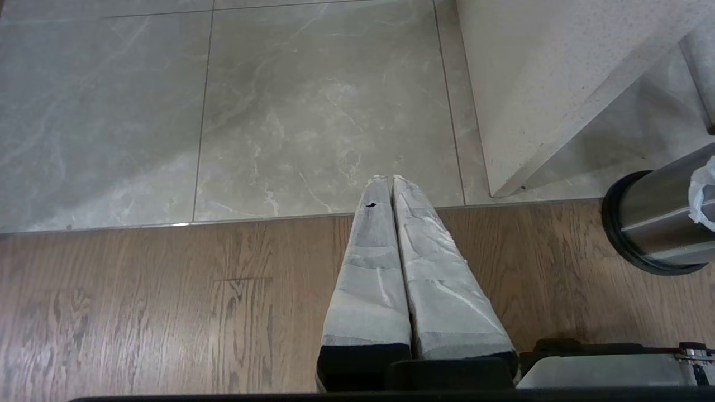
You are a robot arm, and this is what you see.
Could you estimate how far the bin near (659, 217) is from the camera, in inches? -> About 25.9 in.
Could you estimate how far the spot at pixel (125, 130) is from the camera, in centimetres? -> About 89.1 cm.
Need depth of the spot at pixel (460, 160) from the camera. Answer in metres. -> About 0.849 m.
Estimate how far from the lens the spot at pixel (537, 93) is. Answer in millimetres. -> About 571 mm.
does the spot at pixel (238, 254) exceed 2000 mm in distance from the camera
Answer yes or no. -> No.
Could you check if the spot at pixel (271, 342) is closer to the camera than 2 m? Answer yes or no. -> Yes.
